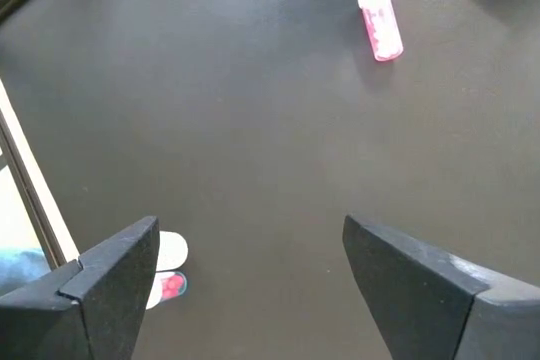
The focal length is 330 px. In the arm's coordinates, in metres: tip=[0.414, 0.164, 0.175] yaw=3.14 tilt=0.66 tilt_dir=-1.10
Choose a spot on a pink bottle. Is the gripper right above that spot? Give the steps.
Pink bottle: at (384, 54)
Spot straight below the gripper: (313, 245)
Gap right in the picture ≈ 0.069 m
Gap up in the picture ≈ 0.159 m
Picture right, in the arm's axes = (cos(yaw), sin(yaw)) = (cos(3.14), sin(3.14)) = (-1.000, 0.002)
Picture up, in the arm's axes = (-sin(yaw), cos(yaw)) = (-0.002, -1.000)
Move = gap right × picture right + gap up × picture up = 0.069 × (-1.000, 0.002) + 0.159 × (-0.002, -1.000) = (-0.069, -0.159) m
Goal = tip + move = (0.414, 0.164) + (-0.069, -0.159) = (0.345, 0.005) m
Distance to move = √((-0.069)² + (-0.159)²) = 0.173 m
Lined up (within 0.02 m)? 0.173 ≥ 0.02, so no
